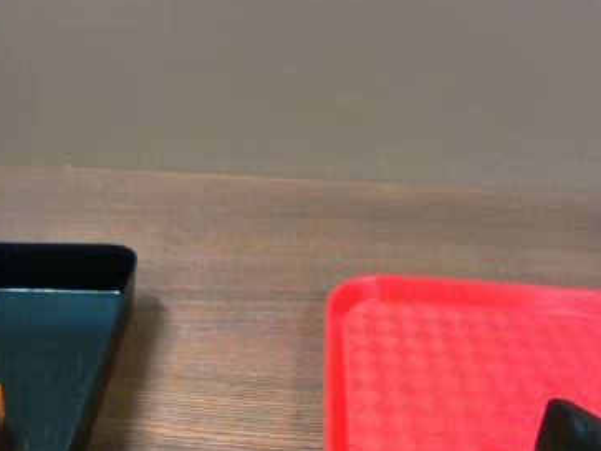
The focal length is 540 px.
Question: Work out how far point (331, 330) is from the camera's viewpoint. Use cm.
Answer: ~36.2 cm

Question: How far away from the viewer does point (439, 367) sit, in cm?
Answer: ~35.5 cm

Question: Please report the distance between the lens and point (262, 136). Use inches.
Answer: ~23.7 in

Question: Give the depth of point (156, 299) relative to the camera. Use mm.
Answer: ~404 mm

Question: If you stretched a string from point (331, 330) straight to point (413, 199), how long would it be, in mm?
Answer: ~264 mm

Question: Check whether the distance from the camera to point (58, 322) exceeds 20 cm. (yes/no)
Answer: yes

